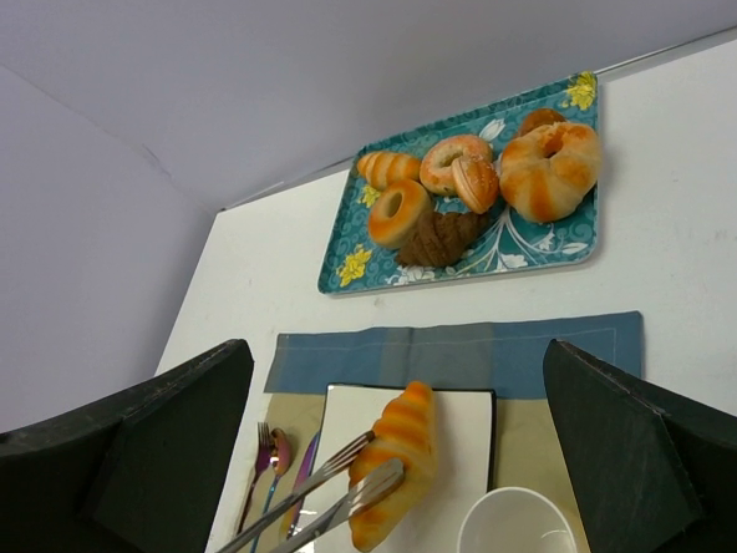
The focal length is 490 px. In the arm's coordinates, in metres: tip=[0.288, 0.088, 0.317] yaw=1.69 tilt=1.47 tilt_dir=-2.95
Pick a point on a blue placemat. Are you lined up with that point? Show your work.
Blue placemat: at (496, 356)
Where the gripper would land, going straight down: (630, 503)
Gap right in the picture ≈ -0.092 m
Gap up in the picture ≈ 0.144 m
Picture right, in the arm's axes = (cos(yaw), sin(yaw)) = (cos(1.69), sin(1.69)) = (-0.119, 0.993)
Picture up, in the arm's axes = (-sin(yaw), cos(yaw)) = (-0.993, -0.119)
Move = gap right · picture right + gap up · picture up = -0.092 · (-0.119, 0.993) + 0.144 · (-0.993, -0.119) = (-0.132, -0.108) m
Goal = tip + move = (0.288, 0.088) + (-0.132, -0.108) = (0.156, -0.020) m
Length of the move = √((-0.132)² + (-0.108)²) = 0.171 m
Lined up (within 0.02 m)? 0.171 ≥ 0.02, so no
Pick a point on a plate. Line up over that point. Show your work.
Plate: at (418, 551)
Where the gripper would land, going straight down: (630, 503)
Gap right in the picture ≈ -0.182 m
Gap up in the picture ≈ -0.023 m
Picture right, in the arm's axes = (cos(yaw), sin(yaw)) = (cos(1.69), sin(1.69)) = (-0.119, 0.993)
Picture up, in the arm's axes = (-sin(yaw), cos(yaw)) = (-0.993, -0.119)
Move = gap right · picture right + gap up · picture up = -0.182 · (-0.119, 0.993) + (-0.023) · (-0.993, -0.119) = (0.044, -0.178) m
Goal = tip + move = (0.288, 0.088) + (0.044, -0.178) = (0.332, -0.090) m
Length of the move = √(0.044² + (-0.178)²) = 0.183 m
Lined up already (within 0.02 m)? 0.183 ≥ 0.02, so no
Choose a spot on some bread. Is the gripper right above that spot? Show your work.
Bread: at (549, 165)
Where the gripper would land, going straight down: (630, 503)
Gap right in the picture ≈ 0.011 m, ignoring height (the point only appears left of the landing spot because of the viewpoint)
Gap up in the picture ≈ 0.309 m
Picture right, in the arm's axes = (cos(yaw), sin(yaw)) = (cos(1.69), sin(1.69)) = (-0.119, 0.993)
Picture up, in the arm's axes = (-sin(yaw), cos(yaw)) = (-0.993, -0.119)
Move = gap right · picture right + gap up · picture up = 0.011 · (-0.119, 0.993) + 0.309 · (-0.993, -0.119) = (-0.308, -0.026) m
Goal = tip + move = (0.288, 0.088) + (-0.308, -0.026) = (-0.020, 0.062) m
Length of the move = √((-0.308)² + (-0.026)²) = 0.309 m
Lined up (within 0.02 m)? 0.309 ≥ 0.02, so no
